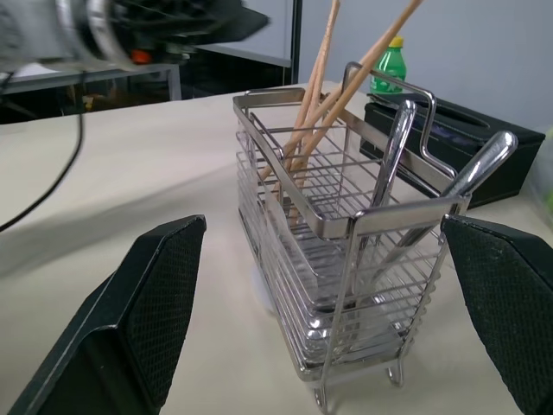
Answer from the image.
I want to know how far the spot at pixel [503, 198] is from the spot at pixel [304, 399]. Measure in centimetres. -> 40.1cm
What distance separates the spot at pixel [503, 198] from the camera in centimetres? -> 46.1cm
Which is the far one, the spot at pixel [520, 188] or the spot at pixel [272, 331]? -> The spot at pixel [520, 188]
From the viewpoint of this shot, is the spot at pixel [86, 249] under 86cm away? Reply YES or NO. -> YES
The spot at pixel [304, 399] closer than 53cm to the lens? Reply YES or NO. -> YES
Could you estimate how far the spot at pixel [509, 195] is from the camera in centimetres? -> 46.4cm
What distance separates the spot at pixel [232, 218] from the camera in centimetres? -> 40.3cm
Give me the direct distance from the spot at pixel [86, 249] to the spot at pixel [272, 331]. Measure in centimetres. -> 21.4cm
